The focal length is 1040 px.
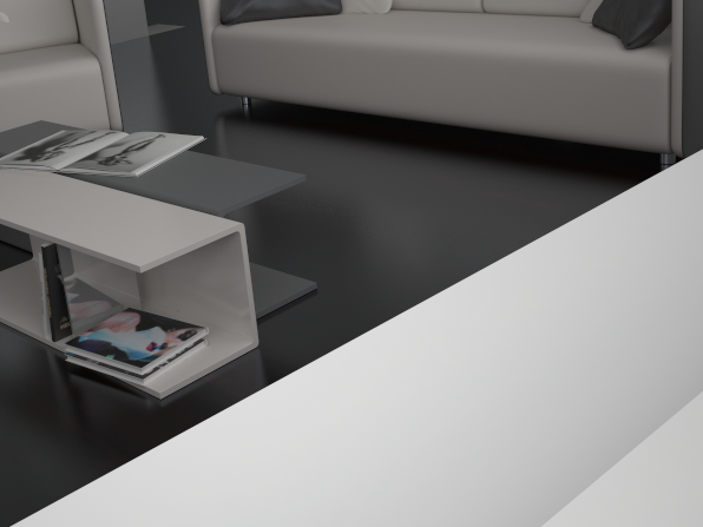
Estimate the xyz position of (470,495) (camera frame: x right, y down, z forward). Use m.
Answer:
(0.05, 0.09, 0.42)

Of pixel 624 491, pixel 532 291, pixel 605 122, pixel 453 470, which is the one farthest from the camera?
pixel 605 122

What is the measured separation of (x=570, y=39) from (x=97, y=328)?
193cm

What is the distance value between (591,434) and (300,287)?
2277 millimetres

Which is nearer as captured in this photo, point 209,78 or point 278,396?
point 278,396

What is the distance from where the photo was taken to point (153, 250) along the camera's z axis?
2.22 m

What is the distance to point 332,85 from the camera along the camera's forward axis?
13.6ft

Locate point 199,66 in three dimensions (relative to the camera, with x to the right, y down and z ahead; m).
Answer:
(-0.83, -1.08, 5.59)

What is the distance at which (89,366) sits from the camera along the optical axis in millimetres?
2392

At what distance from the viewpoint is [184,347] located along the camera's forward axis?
241 centimetres

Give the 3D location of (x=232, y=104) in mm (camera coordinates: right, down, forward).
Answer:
(-545, -732, 4714)

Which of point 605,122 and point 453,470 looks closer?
point 453,470

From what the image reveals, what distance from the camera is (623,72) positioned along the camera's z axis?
3299mm

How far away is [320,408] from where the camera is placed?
1.60ft

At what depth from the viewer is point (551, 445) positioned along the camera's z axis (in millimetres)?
448

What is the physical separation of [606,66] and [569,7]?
73 cm

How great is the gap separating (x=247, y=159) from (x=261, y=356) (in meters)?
1.59

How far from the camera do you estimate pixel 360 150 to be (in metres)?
3.87

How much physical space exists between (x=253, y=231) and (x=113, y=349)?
2.85 ft

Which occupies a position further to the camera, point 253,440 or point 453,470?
point 253,440

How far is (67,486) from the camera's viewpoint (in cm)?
199

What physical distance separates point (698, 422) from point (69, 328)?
2.34 meters

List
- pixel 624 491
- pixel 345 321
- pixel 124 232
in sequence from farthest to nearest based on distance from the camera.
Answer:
1. pixel 345 321
2. pixel 124 232
3. pixel 624 491
